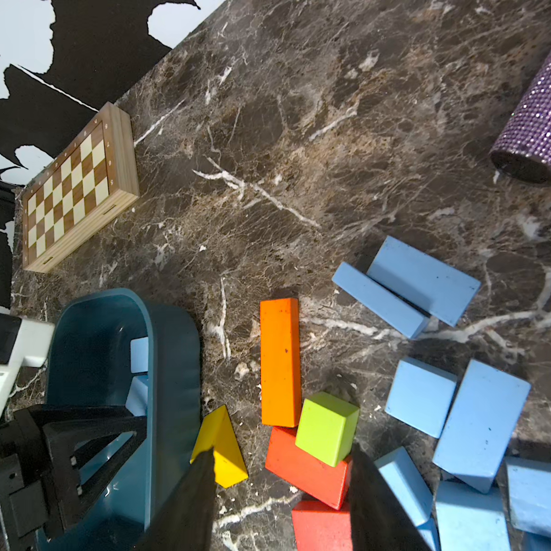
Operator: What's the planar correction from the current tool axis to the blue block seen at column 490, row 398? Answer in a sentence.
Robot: To center the blue block seen at column 490, row 398 on the tool axis, the gripper moves 0.11 meters to the right and 0.04 meters down.
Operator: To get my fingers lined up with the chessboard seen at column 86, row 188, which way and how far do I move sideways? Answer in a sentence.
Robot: The lateral move that lines the hand up with the chessboard is 0.25 meters to the left.
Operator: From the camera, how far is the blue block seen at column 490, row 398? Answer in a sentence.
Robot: In this image, the depth of the blue block seen at column 490, row 398 is roughly 0.17 meters.
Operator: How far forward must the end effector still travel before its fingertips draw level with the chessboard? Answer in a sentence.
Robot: To be level with the chessboard, the gripper must still advance 0.34 meters.
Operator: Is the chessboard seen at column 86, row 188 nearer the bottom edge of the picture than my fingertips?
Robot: No.
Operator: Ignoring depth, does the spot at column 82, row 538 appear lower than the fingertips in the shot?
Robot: Yes.
